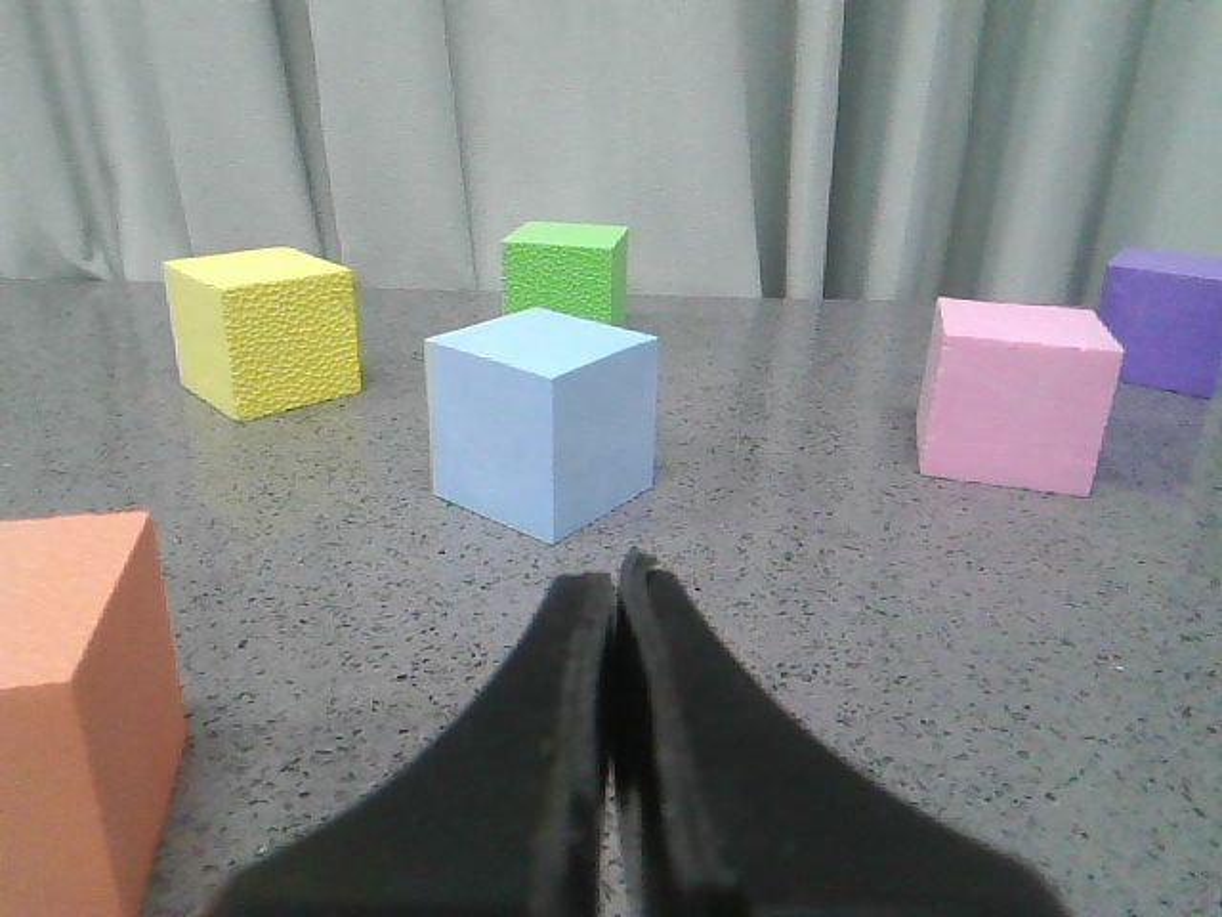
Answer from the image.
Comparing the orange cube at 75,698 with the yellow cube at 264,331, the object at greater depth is the yellow cube.
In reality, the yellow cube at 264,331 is 85 mm wide.
